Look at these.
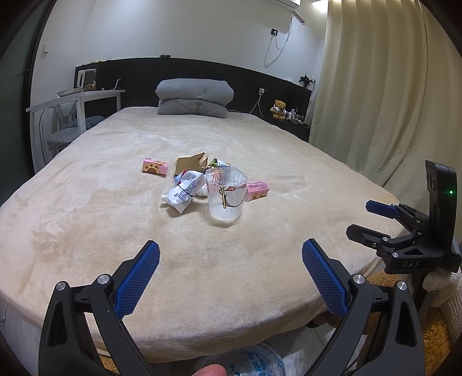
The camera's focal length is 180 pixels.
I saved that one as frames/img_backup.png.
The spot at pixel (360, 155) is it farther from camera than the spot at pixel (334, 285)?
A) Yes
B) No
A)
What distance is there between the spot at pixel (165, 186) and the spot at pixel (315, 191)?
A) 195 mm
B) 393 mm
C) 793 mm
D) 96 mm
B)
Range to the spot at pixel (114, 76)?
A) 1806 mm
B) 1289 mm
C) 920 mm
B)
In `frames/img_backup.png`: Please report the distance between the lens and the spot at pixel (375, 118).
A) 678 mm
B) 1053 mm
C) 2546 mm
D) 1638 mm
B)
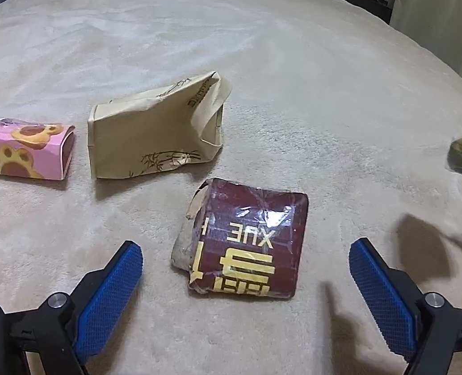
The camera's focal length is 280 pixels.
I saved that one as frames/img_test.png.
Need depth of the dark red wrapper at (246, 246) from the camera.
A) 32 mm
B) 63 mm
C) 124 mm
C)
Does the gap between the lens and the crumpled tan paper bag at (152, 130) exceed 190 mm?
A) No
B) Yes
A)
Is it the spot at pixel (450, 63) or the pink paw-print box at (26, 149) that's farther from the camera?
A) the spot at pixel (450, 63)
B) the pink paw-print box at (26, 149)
A)
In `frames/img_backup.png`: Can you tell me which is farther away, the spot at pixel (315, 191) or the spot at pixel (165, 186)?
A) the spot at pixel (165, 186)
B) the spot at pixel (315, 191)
B)
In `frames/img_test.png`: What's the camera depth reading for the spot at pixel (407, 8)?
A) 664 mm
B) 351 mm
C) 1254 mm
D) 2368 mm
C)
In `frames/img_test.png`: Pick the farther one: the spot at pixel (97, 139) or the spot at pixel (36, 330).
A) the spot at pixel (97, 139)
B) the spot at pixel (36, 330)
A)
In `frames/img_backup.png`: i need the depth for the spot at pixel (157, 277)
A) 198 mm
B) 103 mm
A)
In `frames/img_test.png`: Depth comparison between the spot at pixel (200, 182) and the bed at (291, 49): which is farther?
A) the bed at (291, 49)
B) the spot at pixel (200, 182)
A)
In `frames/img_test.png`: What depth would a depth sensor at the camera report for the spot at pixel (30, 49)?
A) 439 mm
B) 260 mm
B)
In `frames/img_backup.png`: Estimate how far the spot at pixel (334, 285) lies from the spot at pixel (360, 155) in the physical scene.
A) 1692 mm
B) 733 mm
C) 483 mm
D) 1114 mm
A)
